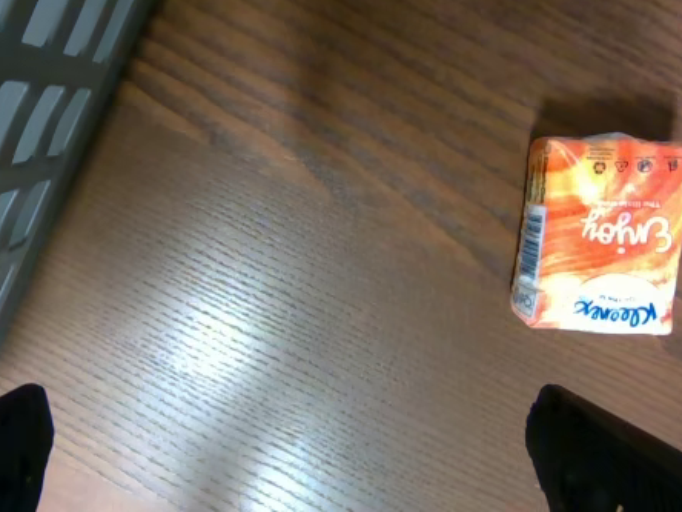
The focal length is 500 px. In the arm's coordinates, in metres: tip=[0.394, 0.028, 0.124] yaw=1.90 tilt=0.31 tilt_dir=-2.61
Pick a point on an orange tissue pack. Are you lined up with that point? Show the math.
Orange tissue pack: at (610, 182)
Going straight down, the gripper lands at: (304, 266)
Offset right in the picture ≈ 0.115 m
Offset up in the picture ≈ 0.041 m
Picture right, in the arm's axes = (cos(yaw), sin(yaw)) = (cos(1.90), sin(1.90)) = (-0.323, 0.946)
Picture up, in the arm's axes = (-sin(yaw), cos(yaw)) = (-0.946, -0.323)
Move = offset right × picture right + offset up × picture up = 0.115 × (-0.323, 0.946) + 0.041 × (-0.946, -0.323) = (-0.076, 0.096) m
Goal = tip + move = (0.394, 0.028) + (-0.076, 0.096) = (0.318, 0.124) m
Length of the move = √((-0.076)² + 0.096²) = 0.122 m
Lined up (within 0.02 m)? 0.122 ≥ 0.02, so no
